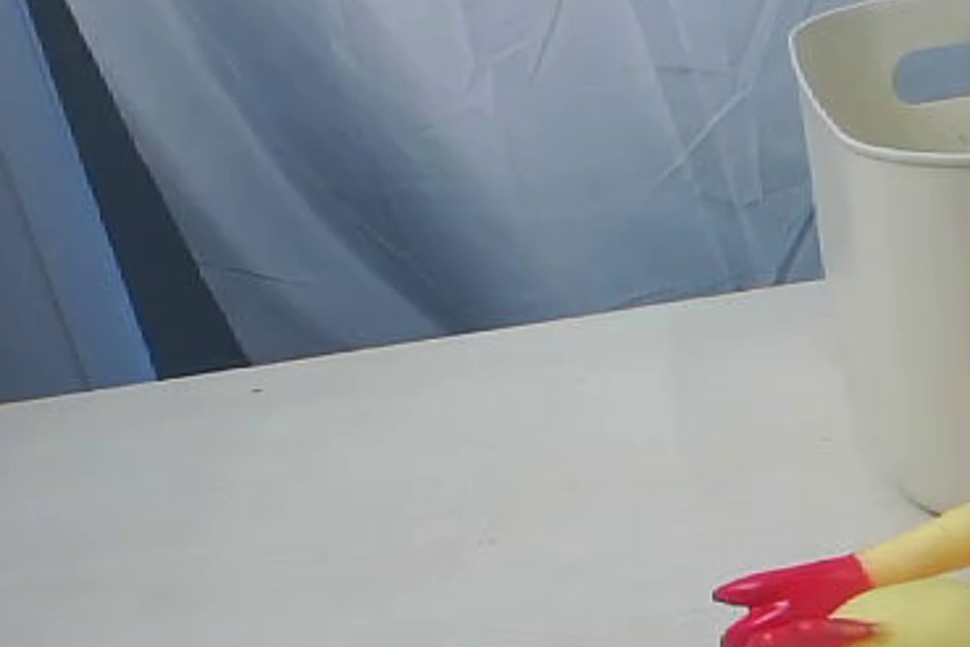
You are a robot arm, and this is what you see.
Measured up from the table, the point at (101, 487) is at 0 centimetres.
